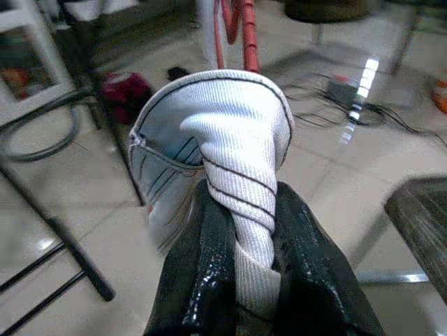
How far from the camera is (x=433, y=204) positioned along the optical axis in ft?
1.604

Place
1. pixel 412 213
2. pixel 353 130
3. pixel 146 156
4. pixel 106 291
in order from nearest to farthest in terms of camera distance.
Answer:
pixel 146 156 → pixel 412 213 → pixel 106 291 → pixel 353 130

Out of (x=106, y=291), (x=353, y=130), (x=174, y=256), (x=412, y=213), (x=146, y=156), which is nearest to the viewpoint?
(x=174, y=256)

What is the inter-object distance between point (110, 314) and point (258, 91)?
36.19 inches

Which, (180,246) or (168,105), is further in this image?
(168,105)

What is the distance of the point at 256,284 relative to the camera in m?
0.061

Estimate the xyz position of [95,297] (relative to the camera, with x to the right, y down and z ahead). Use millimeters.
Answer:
(-381, 396, 831)

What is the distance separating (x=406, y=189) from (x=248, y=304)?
0.574 meters

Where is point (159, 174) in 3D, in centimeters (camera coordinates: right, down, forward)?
(-2.5, 0.4, 11.1)

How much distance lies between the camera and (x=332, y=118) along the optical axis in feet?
4.108

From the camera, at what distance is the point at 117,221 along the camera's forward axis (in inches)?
38.72

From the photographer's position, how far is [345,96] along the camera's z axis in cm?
128.5

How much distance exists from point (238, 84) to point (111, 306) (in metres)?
0.918

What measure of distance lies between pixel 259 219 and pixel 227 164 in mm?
15

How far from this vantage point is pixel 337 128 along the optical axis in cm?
120.8

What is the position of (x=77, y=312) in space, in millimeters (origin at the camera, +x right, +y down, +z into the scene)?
(-424, 429, 811)

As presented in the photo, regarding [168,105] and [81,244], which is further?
[81,244]

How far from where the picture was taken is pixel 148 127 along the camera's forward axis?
0.101 meters

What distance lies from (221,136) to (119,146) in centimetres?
81.2

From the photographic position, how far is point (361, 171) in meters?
1.040

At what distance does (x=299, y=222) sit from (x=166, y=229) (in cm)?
7.3

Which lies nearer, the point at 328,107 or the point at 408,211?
the point at 408,211

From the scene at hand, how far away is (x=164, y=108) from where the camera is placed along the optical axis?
0.294ft
